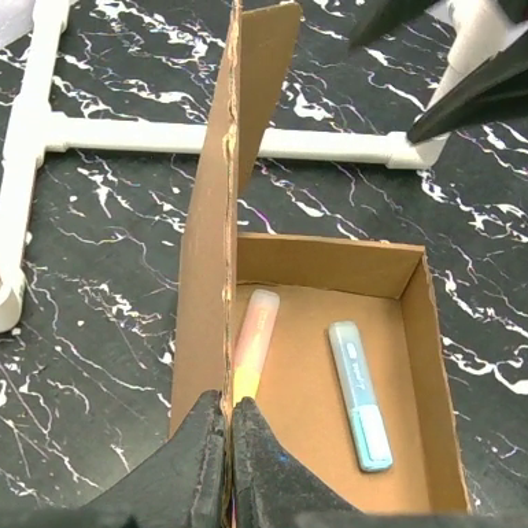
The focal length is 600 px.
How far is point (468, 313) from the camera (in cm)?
50.2
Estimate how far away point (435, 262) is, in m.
0.523
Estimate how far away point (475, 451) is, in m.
0.443
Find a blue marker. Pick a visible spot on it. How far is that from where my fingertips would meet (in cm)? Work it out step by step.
Where the fingertips would meet: pixel (228, 405), depth ~ 14.9 cm
Blue marker: pixel (370, 442), depth ~ 41.5 cm
Ahead = object depth - fingertip depth = 41.5 - 14.9 = 26.6 cm
Right of the fingertips ~ 9.6 cm
Down from the fingertips ~ 5.8 cm
Total distance = sqrt(ahead**2 + right**2 + down**2) = sqrt(26.6**2 + 9.6**2 + 5.8**2) = 28.9 cm
